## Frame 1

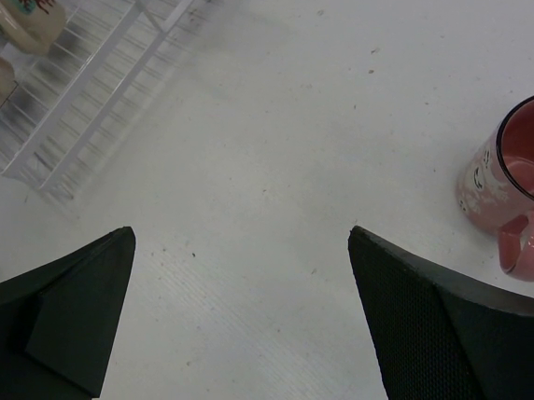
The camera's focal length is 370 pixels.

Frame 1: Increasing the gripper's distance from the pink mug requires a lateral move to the left.
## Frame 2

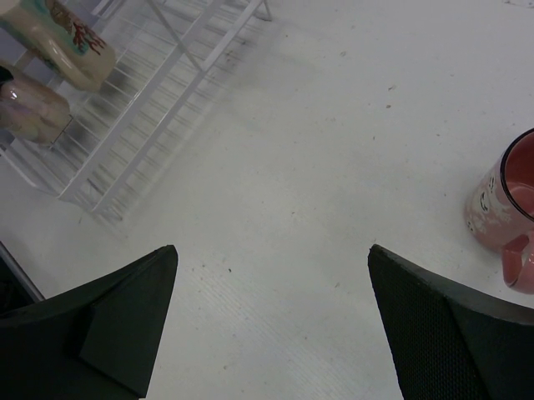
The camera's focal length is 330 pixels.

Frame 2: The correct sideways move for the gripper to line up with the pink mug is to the right.
